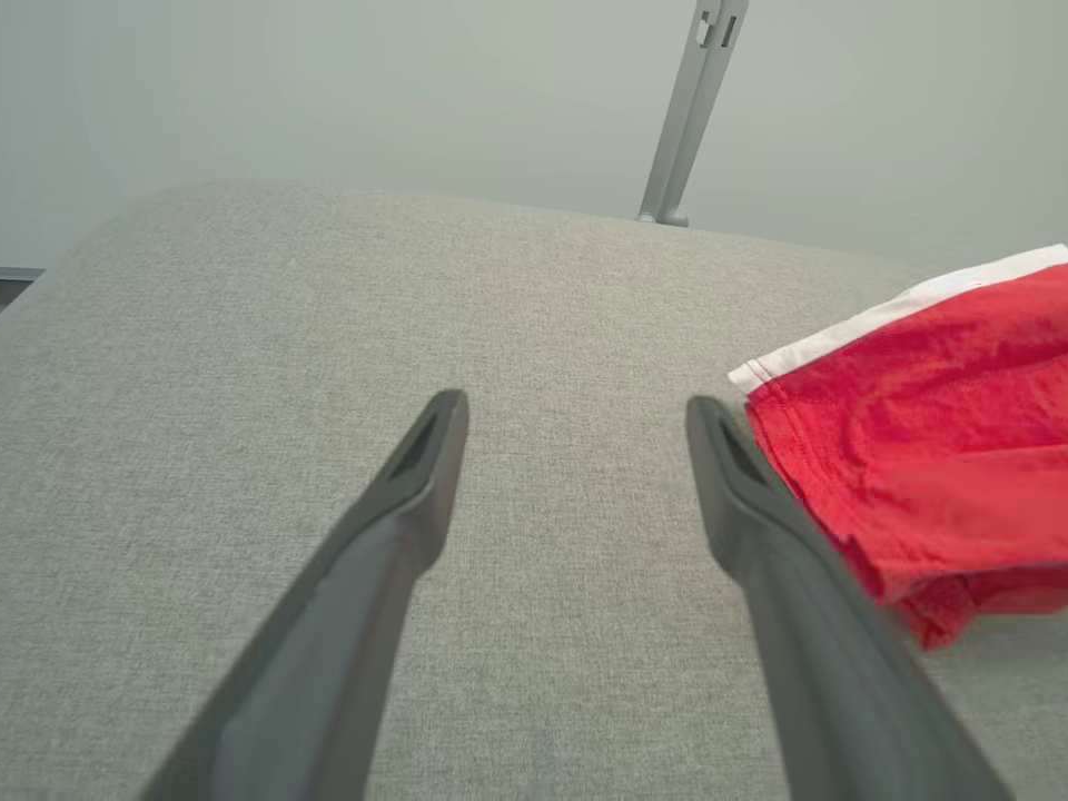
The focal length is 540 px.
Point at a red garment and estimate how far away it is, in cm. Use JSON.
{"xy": [1011, 474], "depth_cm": 20.7}
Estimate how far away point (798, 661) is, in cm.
6.4
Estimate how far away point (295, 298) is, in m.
0.314
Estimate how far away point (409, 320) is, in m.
0.312
